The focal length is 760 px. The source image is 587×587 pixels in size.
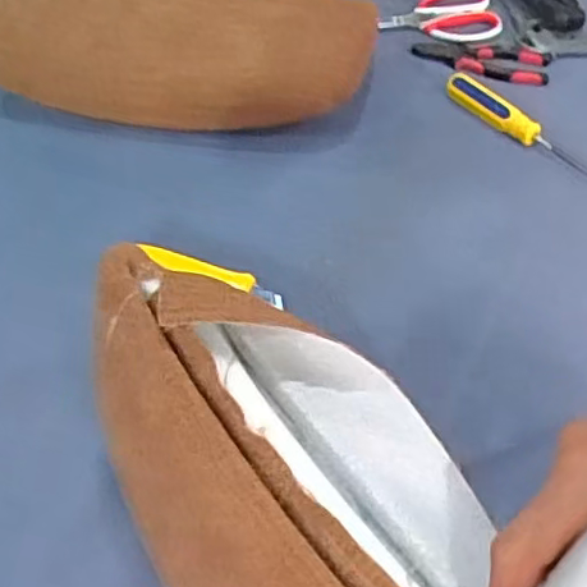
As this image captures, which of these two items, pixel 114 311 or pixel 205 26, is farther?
pixel 205 26

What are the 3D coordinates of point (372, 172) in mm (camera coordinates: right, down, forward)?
(81, -124, 765)

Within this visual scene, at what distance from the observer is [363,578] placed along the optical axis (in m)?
0.336

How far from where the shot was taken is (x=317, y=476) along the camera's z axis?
36.2 centimetres

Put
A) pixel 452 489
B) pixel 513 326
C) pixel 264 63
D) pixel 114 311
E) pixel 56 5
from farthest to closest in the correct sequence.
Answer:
pixel 56 5, pixel 264 63, pixel 513 326, pixel 114 311, pixel 452 489

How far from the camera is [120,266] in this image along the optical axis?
438 millimetres

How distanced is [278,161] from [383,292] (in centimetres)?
18.8

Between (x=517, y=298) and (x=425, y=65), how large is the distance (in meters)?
0.331

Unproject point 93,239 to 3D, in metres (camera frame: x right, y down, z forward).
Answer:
(-0.190, -0.051, 0.725)

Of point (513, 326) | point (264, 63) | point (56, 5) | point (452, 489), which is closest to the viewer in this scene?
point (452, 489)

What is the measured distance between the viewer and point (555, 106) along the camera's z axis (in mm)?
810

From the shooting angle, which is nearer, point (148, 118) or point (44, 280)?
point (44, 280)

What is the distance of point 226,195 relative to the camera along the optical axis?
0.741 metres

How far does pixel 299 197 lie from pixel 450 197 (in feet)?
0.496

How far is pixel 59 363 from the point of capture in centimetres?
64.8

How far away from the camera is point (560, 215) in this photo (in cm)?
74.0

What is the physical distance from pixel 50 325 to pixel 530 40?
623 millimetres

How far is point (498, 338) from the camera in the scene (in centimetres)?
66.0

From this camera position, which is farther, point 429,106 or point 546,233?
point 429,106

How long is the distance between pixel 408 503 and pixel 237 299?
5.30 inches

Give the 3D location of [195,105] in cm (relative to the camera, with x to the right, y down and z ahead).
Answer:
(-10.0, -19.1, 76.2)

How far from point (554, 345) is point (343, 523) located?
381mm

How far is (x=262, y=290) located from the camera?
0.674 meters
